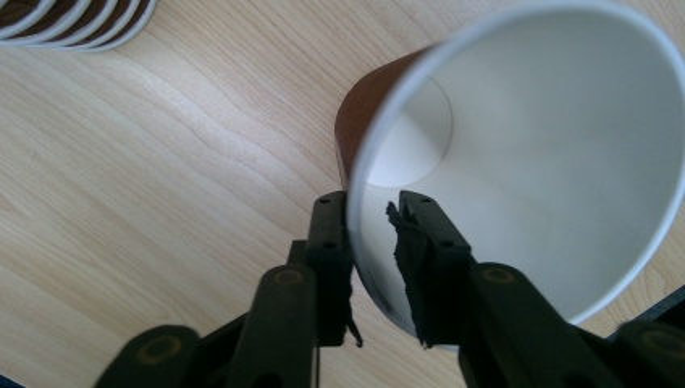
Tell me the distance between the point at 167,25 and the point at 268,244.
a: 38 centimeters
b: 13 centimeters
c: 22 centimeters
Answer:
b
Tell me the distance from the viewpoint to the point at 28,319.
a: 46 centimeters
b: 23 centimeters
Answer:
b
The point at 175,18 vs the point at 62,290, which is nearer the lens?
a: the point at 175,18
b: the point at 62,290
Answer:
a
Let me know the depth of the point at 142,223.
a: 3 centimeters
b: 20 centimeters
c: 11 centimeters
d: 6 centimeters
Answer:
b
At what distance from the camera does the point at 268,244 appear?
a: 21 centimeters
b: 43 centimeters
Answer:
a
